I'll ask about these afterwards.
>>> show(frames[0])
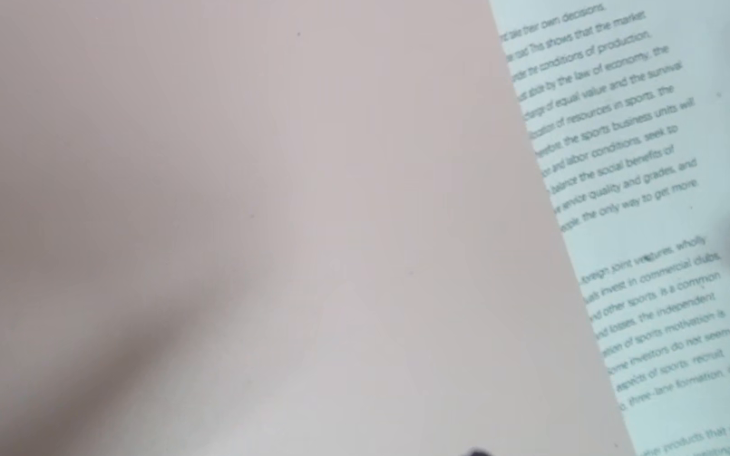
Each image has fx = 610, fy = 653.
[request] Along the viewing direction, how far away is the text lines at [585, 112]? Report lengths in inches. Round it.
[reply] 10 inches
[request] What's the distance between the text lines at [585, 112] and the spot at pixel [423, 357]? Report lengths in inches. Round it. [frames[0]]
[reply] 5 inches
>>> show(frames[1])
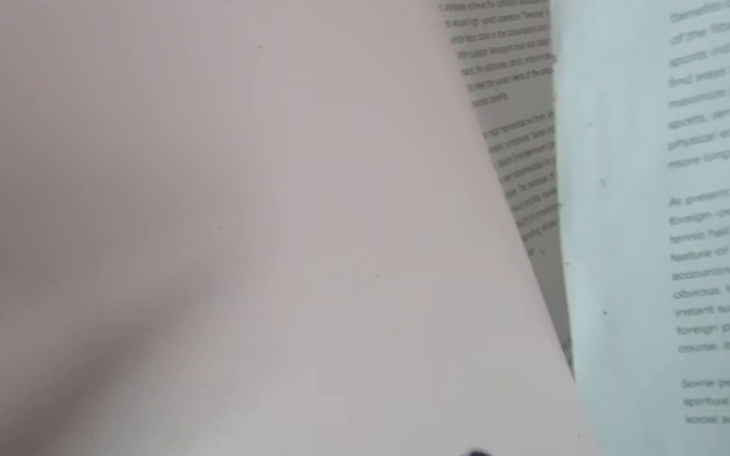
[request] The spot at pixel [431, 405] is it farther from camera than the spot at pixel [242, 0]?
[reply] yes
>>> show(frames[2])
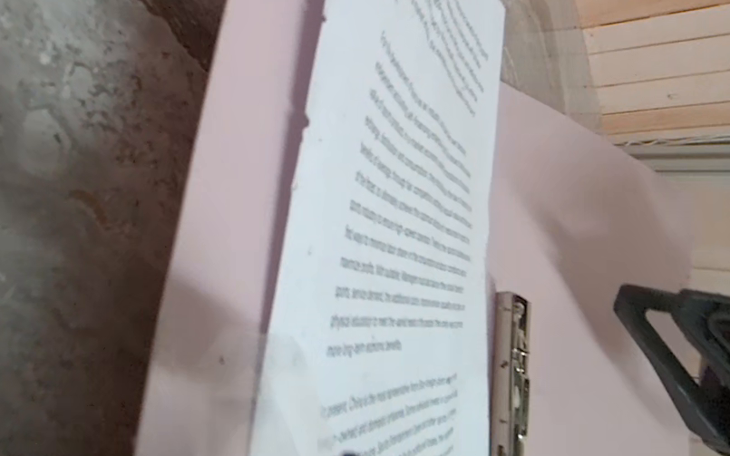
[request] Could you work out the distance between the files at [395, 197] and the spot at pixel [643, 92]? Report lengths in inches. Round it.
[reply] 29 inches
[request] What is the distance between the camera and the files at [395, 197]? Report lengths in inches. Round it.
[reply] 7 inches
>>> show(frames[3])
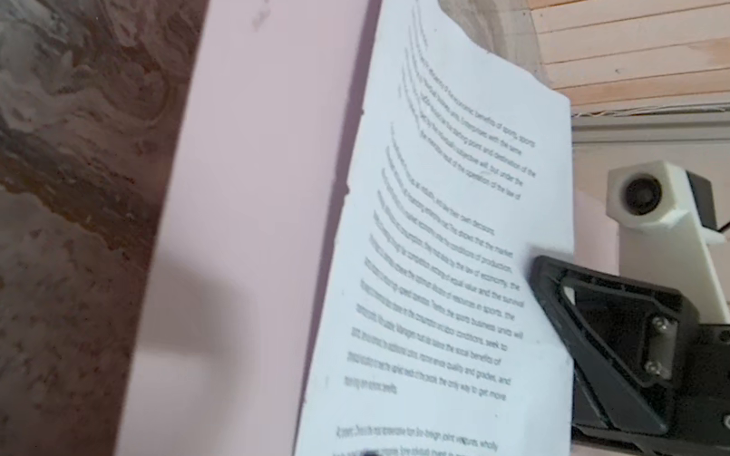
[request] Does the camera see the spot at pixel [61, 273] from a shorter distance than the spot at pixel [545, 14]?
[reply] yes
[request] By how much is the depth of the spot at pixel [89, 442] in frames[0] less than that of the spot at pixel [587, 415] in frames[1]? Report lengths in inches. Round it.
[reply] 6 inches
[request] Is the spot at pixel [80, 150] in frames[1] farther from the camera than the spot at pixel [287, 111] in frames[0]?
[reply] no
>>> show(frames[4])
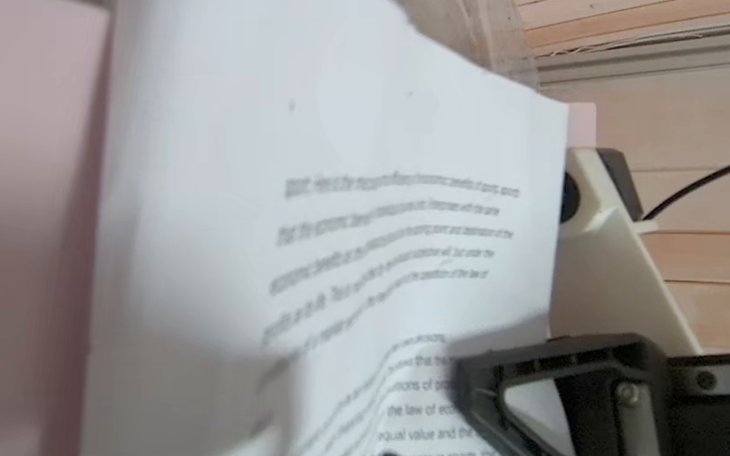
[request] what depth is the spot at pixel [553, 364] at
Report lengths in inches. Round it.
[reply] 9 inches
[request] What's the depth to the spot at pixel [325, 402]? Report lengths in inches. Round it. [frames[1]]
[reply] 6 inches
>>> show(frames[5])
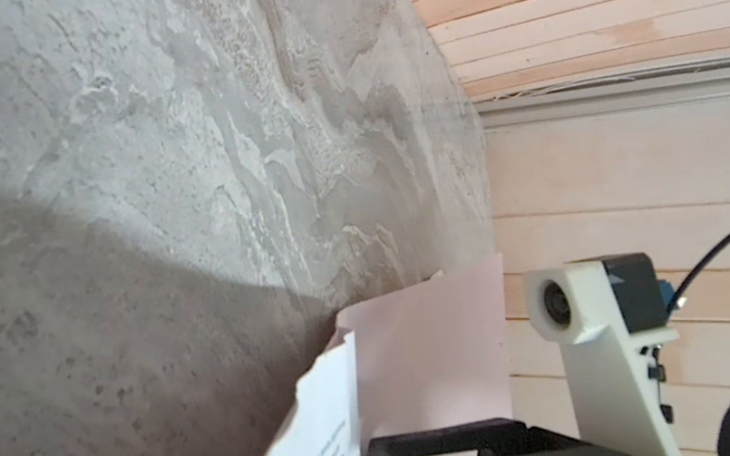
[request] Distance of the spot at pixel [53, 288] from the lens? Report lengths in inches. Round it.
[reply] 5 inches
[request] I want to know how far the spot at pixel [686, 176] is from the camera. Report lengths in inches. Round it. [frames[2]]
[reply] 37 inches
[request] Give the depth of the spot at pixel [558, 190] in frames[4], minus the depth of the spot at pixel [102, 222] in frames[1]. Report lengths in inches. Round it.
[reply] 5 inches
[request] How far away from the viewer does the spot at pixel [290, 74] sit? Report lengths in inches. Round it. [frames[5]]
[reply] 10 inches
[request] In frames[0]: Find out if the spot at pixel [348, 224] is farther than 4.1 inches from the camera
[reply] yes
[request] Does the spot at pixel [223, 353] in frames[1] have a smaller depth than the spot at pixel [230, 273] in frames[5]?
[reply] yes
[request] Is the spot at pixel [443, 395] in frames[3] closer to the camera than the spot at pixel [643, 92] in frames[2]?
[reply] yes
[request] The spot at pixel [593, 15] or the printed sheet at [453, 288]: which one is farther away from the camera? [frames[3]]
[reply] the spot at pixel [593, 15]
